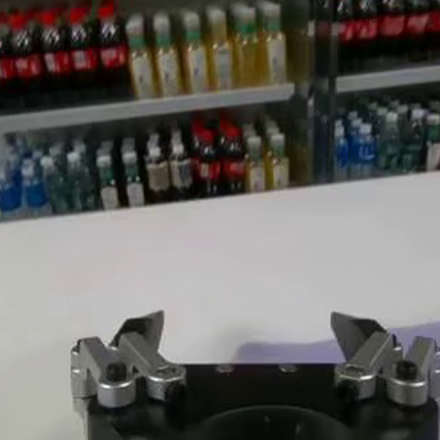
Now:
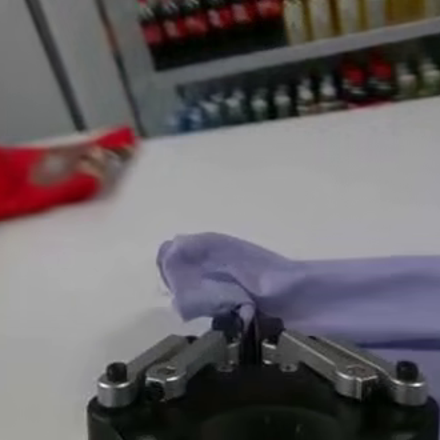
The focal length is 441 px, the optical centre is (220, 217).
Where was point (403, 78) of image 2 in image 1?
[251, 139]
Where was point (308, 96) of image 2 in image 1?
[157, 153]
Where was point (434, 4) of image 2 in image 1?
[277, 72]
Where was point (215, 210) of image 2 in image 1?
[41, 363]
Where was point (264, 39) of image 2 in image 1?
[109, 90]
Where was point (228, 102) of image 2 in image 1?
[68, 155]
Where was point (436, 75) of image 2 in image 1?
[281, 139]
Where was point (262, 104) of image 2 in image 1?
[106, 160]
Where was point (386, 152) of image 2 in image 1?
[267, 263]
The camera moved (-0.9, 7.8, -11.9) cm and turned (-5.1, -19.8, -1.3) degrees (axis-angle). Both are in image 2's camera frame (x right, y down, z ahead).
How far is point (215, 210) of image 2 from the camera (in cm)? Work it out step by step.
Match in image 1: (41, 363)
Lens distortion: small
Without the rotation = (41, 363) rotated by (5.1, 19.8, 1.3) degrees = (202, 309)
Parallax in y = 309 − 210 = 99 px
Pixels from centre = 309 − 217 = 92 px
Depth = (focal length × move down − pixels from centre × move ahead) / parallax = (441 × 7.8 − 92 × (-11.9)) / 99 = (3439.8 − (-1094.8)) / 99 = 4534.6 / 99 = 45.8 cm
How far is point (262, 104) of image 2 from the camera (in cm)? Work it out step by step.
Match in image 1: (106, 160)
Lens distortion: small
Without the rotation = (106, 160) rotated by (5.1, 19.8, 1.3) degrees = (262, 120)
Parallax in y = 120 − 104 = 16 px
Pixels from centre = 120 − 217 = -97 px
Depth = (focal length × move down − pixels from centre × move ahead) / parallax = (441 × 7.8 − (-97) × (-11.9)) / 16 = (3439.8 − 1154.3) / 16 = 2285.5 / 16 = 142.8 cm
